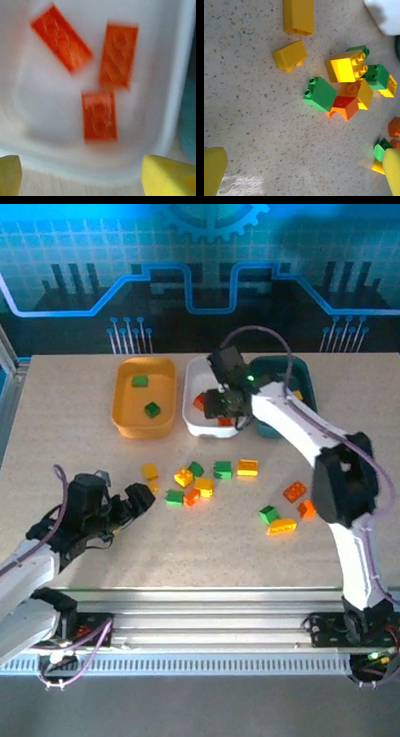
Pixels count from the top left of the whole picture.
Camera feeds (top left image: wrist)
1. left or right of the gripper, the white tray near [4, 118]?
left
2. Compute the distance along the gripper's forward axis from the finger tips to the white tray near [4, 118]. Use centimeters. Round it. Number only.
10
